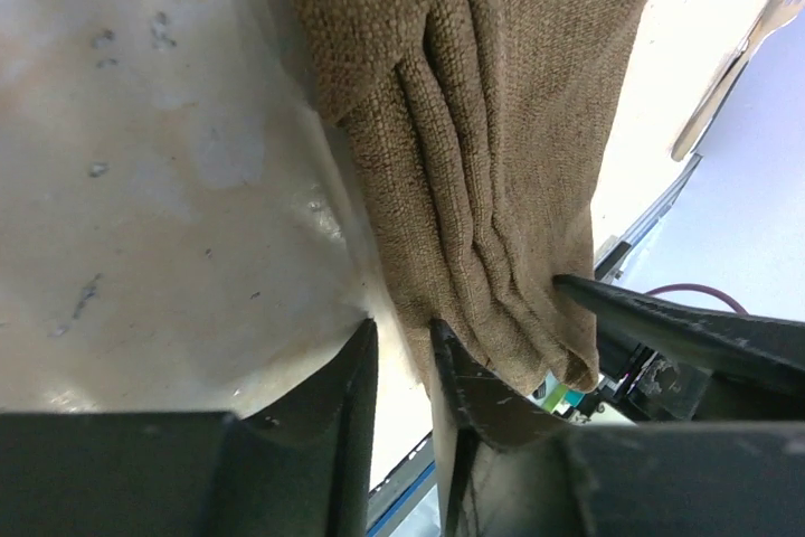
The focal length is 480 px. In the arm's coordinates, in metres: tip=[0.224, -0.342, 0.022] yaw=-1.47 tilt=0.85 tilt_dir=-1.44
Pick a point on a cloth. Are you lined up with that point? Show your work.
Cloth: at (470, 84)
Going straight down, the gripper lands at: (403, 331)
Gap right in the picture ≈ 0.011 m
Gap up in the picture ≈ 0.079 m
Picture right, in the arm's axes = (cos(yaw), sin(yaw)) = (cos(-1.47), sin(-1.47)) = (0.101, -0.995)
Picture up, in the arm's axes = (-sin(yaw), cos(yaw)) = (0.995, 0.101)
Move = gap right × picture right + gap up × picture up = 0.011 × (0.101, -0.995) + 0.079 × (0.995, 0.101) = (0.080, -0.003) m
Target = tip + move = (0.224, -0.342) + (0.080, -0.003) = (0.304, -0.345) m
Length of the move = √(0.080² + (-0.003)²) = 0.080 m
Lined up (within 0.02 m)? 0.080 ≥ 0.02, so no
